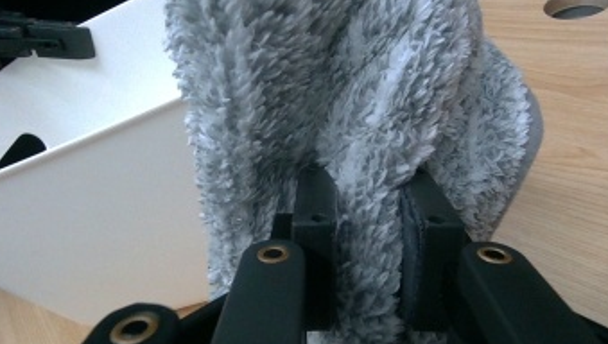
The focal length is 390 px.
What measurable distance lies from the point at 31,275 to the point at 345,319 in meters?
0.21

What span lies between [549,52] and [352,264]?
297mm

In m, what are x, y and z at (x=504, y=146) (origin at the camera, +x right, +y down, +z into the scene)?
(0.052, -0.007, 0.098)

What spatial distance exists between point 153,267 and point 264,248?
175 mm

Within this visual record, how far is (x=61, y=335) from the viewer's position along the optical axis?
0.30m

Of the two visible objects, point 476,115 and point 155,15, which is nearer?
point 476,115

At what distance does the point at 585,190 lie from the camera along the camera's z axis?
0.21m

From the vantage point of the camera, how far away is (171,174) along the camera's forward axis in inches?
7.03

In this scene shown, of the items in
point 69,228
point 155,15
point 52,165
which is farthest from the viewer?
point 155,15

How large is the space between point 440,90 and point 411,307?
0.158 feet

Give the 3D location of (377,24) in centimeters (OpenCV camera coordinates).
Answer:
(1.7, -3.4, 8.9)

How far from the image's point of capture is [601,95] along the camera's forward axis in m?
0.25

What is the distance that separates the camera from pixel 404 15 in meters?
0.09

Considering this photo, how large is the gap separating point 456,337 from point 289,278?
3.5 cm

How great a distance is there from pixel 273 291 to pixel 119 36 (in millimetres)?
318

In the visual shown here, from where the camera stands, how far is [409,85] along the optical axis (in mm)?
87

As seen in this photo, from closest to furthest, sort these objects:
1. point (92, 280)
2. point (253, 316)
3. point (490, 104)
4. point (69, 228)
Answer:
point (253, 316) → point (490, 104) → point (69, 228) → point (92, 280)

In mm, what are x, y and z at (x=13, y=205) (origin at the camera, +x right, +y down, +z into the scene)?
(-134, 15, 186)

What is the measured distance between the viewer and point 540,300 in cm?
5.8

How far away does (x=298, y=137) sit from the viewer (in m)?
0.10

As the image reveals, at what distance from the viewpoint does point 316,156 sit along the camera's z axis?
98 mm

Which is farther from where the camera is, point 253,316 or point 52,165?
point 52,165

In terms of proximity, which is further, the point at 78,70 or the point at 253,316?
the point at 78,70
